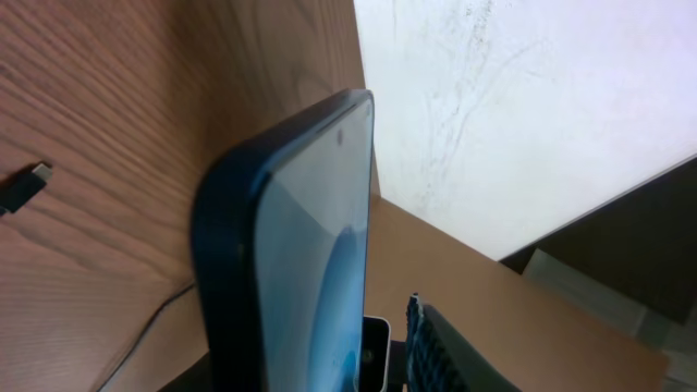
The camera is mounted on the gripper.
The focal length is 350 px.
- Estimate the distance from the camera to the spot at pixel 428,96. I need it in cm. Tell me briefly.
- 45.7 centimetres or so.
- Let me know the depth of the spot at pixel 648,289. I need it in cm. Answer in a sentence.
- The depth is 86.2 centimetres.
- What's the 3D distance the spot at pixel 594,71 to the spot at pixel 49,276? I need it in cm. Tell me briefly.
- approx 43.7 centimetres
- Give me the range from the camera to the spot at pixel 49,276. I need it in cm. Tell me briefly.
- Approximately 23.7 centimetres.
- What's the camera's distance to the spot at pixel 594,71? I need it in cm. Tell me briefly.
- Maybe 28.9 centimetres.
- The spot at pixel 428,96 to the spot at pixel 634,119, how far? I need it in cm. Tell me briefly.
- Estimated: 21.9 centimetres.
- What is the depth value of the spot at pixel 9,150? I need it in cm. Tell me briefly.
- Somewhere near 18.0 centimetres.
